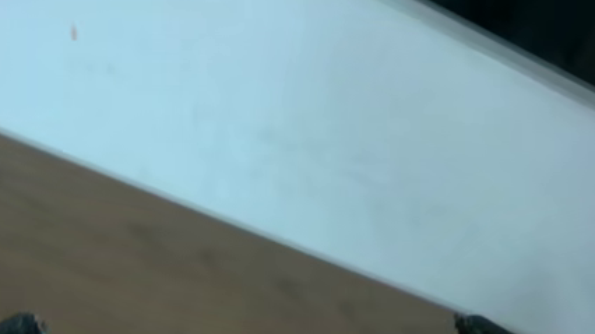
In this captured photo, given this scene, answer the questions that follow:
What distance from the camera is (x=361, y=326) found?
0.593 meters

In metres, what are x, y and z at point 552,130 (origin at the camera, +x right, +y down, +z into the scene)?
(0.346, -0.049, 0.664)

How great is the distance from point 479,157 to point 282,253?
12.11 inches

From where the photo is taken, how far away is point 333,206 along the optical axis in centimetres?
67.5

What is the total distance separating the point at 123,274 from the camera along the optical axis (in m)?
0.460

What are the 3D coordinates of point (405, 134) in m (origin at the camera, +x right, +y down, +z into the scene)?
(0.145, -0.043, 0.642)

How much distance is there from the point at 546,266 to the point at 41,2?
0.824 m

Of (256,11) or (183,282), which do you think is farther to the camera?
(256,11)

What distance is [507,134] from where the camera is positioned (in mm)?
658

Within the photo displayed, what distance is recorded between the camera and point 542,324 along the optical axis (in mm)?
816

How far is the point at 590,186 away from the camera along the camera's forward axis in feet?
2.324

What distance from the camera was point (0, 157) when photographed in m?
0.528

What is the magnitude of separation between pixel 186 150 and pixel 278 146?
0.127 meters

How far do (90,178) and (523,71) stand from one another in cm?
58.6

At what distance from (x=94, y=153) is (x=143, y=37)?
0.175m

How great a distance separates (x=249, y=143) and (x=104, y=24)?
23.7 cm

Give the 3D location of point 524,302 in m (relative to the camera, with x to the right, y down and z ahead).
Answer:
(0.373, 0.226, 0.790)

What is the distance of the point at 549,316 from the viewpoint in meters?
0.810

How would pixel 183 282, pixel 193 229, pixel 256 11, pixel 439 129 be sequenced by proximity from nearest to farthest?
1. pixel 183 282
2. pixel 256 11
3. pixel 193 229
4. pixel 439 129

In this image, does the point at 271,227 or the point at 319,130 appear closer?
the point at 319,130

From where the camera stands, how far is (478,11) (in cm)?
59.8

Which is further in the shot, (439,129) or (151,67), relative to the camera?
(439,129)

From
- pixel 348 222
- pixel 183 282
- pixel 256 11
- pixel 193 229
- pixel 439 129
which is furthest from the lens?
pixel 348 222
